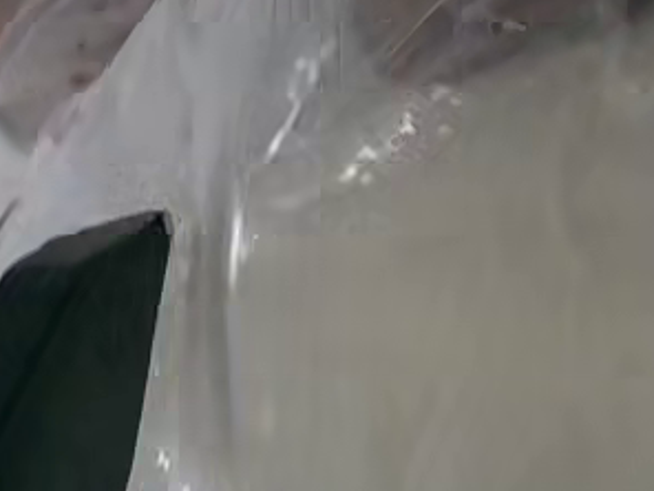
Operator: Tell me the distance from the viewpoint to the surface at x=473, y=434.
Robot: 18.8 cm
Operator: How far is the surface at x=25, y=113 from the surface at x=579, y=350?
Robot: 51.6 cm
Operator: The surface at x=579, y=350 is how far from the camera?
Robot: 18.0 cm
